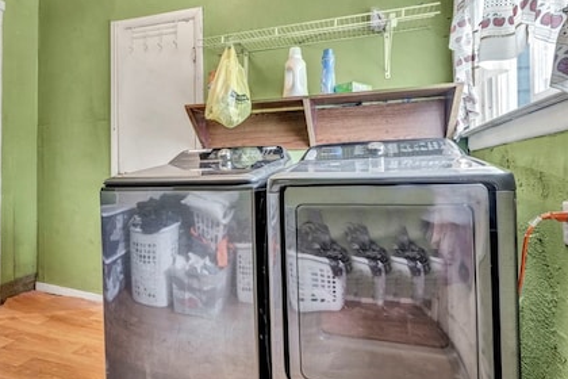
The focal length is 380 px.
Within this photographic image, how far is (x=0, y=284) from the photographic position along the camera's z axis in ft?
8.08

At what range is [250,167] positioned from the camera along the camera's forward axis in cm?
160

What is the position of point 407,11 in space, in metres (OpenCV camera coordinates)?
(0.66, -0.98, 2.20)

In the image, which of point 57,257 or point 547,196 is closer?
point 547,196

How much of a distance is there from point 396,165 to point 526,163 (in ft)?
1.41

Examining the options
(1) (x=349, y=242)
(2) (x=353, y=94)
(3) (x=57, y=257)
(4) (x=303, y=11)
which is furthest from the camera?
(3) (x=57, y=257)

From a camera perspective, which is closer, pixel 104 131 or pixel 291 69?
pixel 291 69

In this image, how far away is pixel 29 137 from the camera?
2.69m

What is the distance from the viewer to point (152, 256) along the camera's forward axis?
134 cm

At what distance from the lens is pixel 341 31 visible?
2252mm

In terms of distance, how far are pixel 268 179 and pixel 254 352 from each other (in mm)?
581

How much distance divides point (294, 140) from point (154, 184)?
3.70ft

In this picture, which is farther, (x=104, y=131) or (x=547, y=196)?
(x=104, y=131)

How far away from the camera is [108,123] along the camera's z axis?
104 inches

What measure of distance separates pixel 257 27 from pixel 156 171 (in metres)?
1.30

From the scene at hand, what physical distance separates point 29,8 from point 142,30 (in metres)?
1.02

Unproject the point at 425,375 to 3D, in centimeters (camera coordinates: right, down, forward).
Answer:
(38, 51, 112)

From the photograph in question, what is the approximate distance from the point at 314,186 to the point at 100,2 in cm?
248

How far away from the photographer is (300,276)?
1195mm

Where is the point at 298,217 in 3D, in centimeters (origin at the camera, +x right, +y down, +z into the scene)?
(4, 9, 120)

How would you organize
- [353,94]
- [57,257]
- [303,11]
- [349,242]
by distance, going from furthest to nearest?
1. [57,257]
2. [303,11]
3. [353,94]
4. [349,242]

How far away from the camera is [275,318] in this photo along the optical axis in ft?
3.99

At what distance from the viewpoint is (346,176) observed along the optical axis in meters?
1.16
